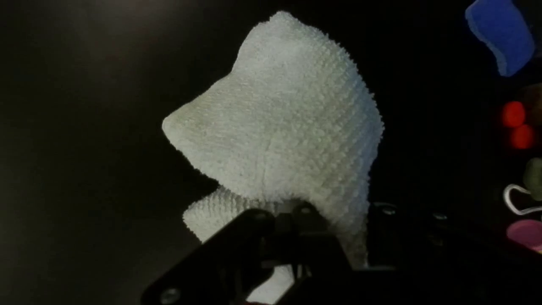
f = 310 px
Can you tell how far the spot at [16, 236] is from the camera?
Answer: The spot at [16, 236] sits about 9.8 inches away.
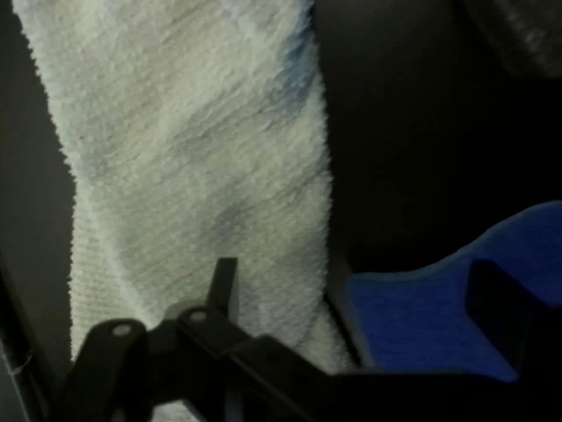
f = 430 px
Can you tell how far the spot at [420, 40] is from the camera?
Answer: The spot at [420, 40] sits about 6.5 inches away.
